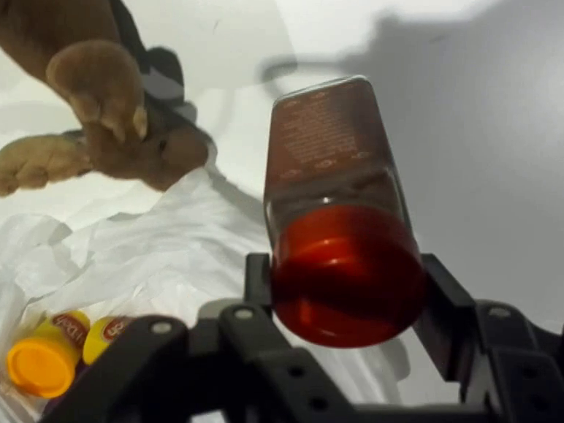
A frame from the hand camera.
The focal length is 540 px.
[request] I'd like to know which is nearer the camera: the spot at (12, 190) or the jar at (330, 138).
[reply] the jar at (330, 138)
[request] Can you tell how far the spot at (294, 115) is from the camera?
[reply] 21.4 cm
[request] is the spot at (273, 345) nearer to camera compared to the spot at (414, 106)
[reply] yes
[request] Camera-wise, the spot at (291, 188) or the spot at (65, 282), which is closer?
[reply] the spot at (291, 188)
[request] Is the spot at (207, 112) less than 14 cm away from where the picture was taken?
[reply] no
[request] how far is it the jar at (330, 138) to the spot at (12, 190)
[reply] 20.2 cm
